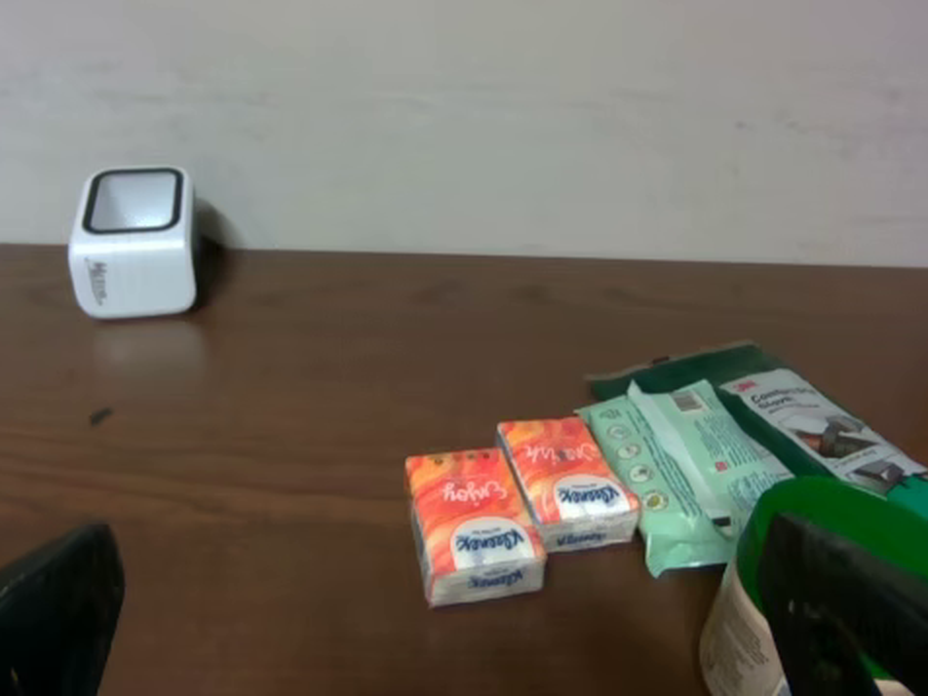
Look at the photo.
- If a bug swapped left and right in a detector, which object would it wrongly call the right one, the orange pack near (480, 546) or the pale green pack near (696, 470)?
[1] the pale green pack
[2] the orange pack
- 2
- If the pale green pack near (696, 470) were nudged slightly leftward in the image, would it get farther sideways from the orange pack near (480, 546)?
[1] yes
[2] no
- 2
